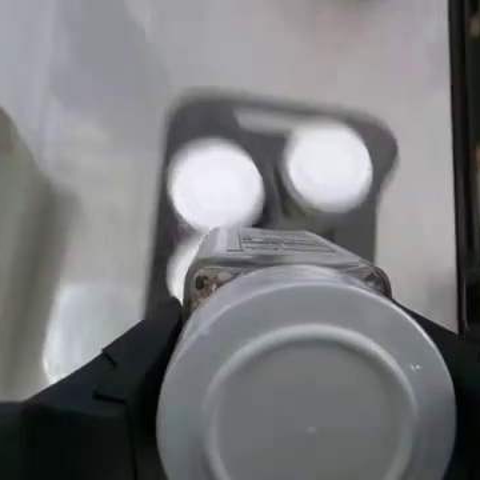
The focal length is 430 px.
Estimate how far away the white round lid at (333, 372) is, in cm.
6.6
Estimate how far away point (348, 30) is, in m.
0.37
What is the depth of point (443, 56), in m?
0.38
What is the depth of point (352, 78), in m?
0.36
